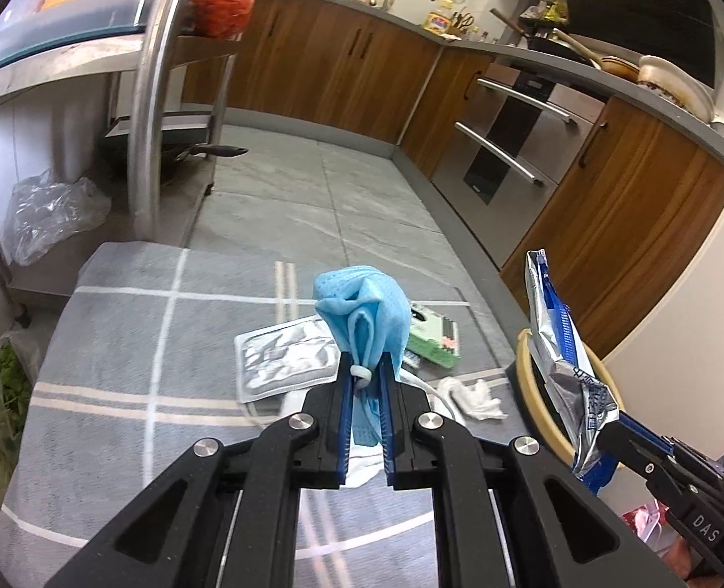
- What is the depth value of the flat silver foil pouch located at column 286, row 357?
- 241 millimetres
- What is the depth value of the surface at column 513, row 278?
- 803 millimetres
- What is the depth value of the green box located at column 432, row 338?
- 321 millimetres
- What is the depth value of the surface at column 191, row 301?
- 274 millimetres
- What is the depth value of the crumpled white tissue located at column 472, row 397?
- 300 millimetres
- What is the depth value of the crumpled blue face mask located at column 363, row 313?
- 98 millimetres
